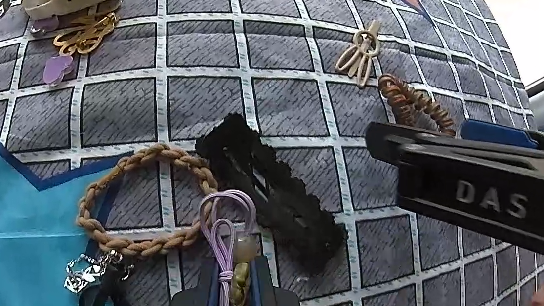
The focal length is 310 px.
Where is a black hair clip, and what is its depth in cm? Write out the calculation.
Pixel: (245, 164)
Opposite edges: (212, 130), (331, 257)
Size in the image = sqrt((331 - 212)^2 + (257 - 130)^2) = 174 px
Physical size: about 7.9 cm
Depth = focal length * physical size / size in the image = 310 * 7.9 / 174 = 14.1 cm
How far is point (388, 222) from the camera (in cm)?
14.8
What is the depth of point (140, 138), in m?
0.136
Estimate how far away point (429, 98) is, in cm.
15.5
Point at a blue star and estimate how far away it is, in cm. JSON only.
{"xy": [9, 260], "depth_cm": 11.4}
